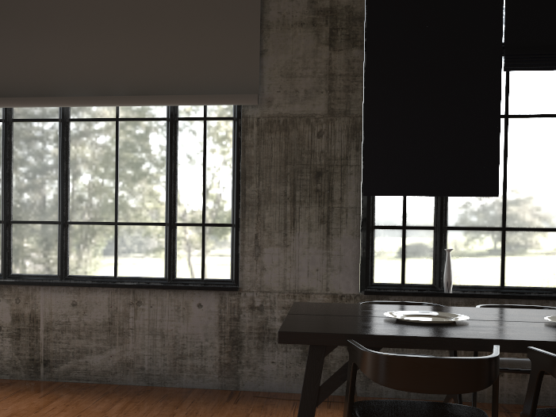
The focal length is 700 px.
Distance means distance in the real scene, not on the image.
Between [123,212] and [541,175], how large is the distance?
3967 millimetres

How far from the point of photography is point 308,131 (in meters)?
6.72

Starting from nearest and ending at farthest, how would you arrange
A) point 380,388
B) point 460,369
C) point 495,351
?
point 460,369 < point 495,351 < point 380,388

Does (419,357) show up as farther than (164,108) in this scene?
No

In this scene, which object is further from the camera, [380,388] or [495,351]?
[380,388]

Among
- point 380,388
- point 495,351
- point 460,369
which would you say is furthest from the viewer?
point 380,388

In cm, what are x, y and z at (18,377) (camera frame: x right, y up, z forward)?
(-262, -171, 687)

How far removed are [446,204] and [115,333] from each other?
3.42 metres

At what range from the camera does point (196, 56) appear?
6786 millimetres

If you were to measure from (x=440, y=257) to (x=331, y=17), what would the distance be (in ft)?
8.08

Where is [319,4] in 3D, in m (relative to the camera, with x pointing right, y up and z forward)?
(0.38, 1.91, 6.74)

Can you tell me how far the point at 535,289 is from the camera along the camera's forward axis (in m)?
6.60

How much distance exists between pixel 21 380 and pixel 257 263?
266 centimetres

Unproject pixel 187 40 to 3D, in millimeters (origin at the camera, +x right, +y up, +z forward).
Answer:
(-871, 1615, 6796)

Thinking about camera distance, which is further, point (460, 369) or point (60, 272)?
point (60, 272)

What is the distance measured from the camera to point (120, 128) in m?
6.97

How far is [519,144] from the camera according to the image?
262 inches

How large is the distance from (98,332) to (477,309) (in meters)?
3.64

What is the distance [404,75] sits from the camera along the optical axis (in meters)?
6.68

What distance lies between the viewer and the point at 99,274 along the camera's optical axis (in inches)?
273

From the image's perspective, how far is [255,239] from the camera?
22.1ft

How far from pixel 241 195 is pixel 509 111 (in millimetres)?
2583

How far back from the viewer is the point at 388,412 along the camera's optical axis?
12.3 feet
